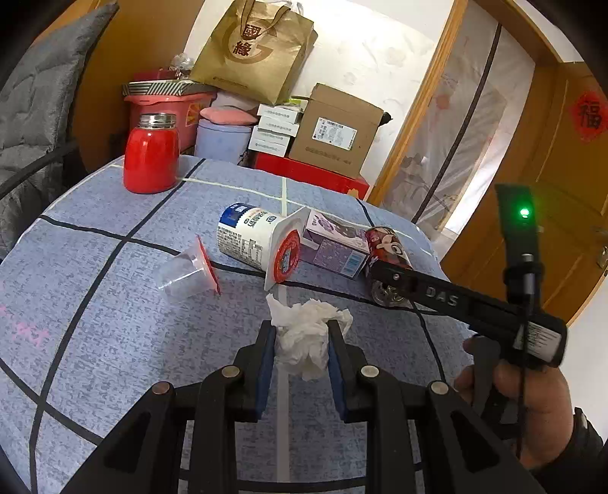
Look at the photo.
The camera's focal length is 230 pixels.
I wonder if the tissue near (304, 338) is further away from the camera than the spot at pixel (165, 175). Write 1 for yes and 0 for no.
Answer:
0
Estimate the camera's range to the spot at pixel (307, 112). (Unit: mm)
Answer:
Around 589mm
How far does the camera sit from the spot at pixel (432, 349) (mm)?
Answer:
Around 200mm
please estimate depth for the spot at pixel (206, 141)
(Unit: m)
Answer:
Around 0.613m
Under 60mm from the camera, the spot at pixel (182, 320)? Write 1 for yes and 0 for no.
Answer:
0
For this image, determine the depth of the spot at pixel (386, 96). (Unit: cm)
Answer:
Around 67.3cm
